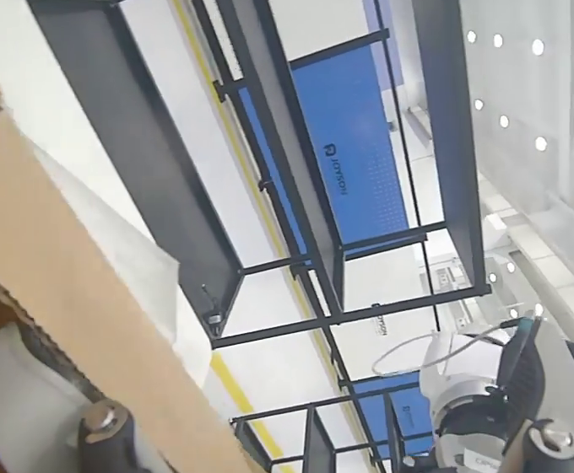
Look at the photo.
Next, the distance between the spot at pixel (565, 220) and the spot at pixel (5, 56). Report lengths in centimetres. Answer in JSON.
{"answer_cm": 680.4}
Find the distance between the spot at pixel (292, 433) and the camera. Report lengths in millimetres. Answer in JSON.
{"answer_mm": 2217}
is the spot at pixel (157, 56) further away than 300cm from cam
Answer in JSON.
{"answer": false}
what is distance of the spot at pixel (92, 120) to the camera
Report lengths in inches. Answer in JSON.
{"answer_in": 34.6}
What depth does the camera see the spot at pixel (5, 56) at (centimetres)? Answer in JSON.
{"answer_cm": 40.6}
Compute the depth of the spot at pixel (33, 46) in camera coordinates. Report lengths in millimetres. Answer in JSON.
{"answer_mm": 448}
